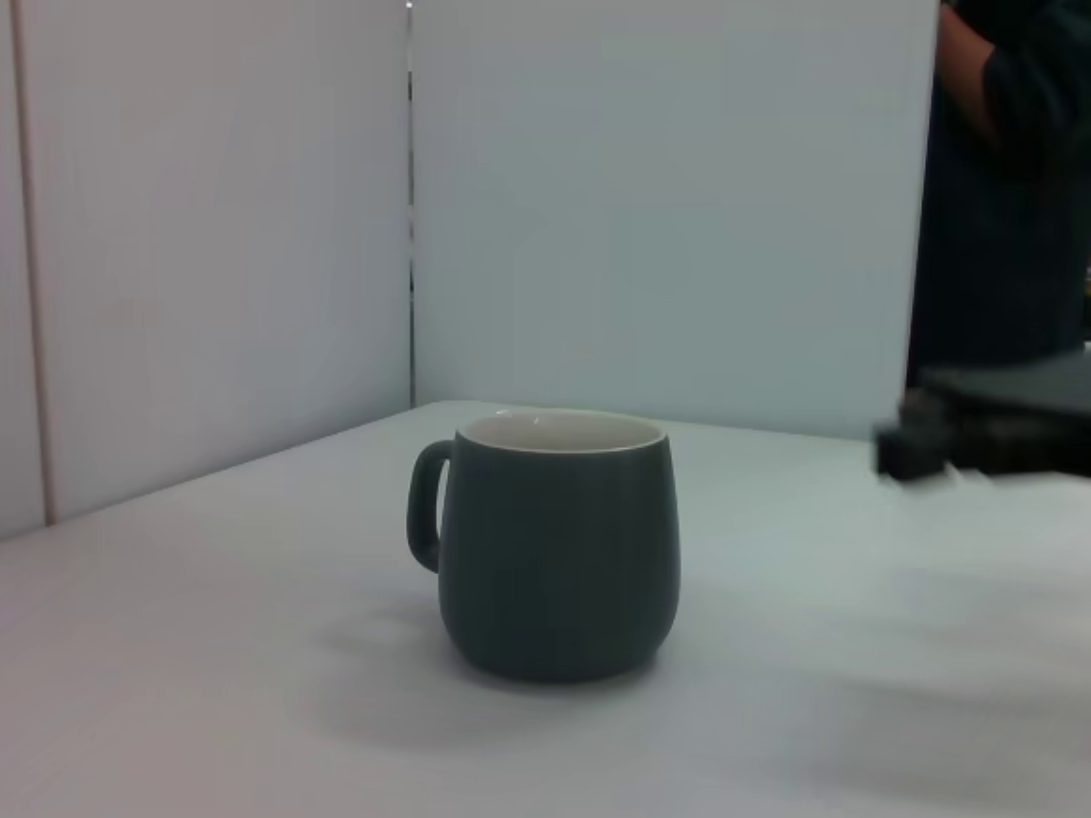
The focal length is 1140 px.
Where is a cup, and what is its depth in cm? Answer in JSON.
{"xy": [553, 559], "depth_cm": 40.1}
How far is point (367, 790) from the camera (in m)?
0.34
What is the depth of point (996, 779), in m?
0.35
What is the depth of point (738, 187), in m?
0.79
